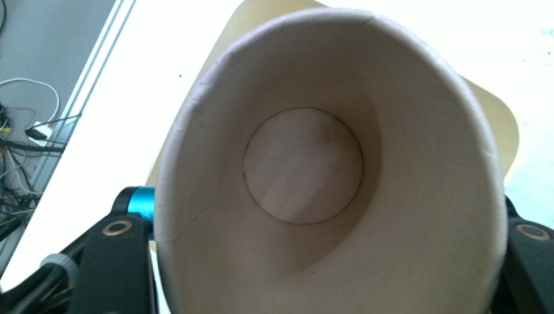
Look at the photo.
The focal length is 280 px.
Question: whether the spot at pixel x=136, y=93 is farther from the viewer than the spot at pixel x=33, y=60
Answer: No.

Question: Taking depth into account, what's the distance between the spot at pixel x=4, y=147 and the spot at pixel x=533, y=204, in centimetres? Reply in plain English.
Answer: 144.5 centimeters

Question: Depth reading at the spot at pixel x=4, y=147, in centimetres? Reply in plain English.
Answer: Depth: 102.1 centimeters.

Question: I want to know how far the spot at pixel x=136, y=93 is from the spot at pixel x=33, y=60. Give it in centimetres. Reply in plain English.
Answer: My estimate is 103.3 centimeters.

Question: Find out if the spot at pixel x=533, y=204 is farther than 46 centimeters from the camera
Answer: No.

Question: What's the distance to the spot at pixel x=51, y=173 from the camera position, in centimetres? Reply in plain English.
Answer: It's about 100.9 centimeters away.

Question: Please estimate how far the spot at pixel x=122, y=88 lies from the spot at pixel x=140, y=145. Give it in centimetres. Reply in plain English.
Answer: Around 6.8 centimeters.

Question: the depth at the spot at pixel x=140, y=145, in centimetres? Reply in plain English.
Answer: The depth is 31.0 centimeters.

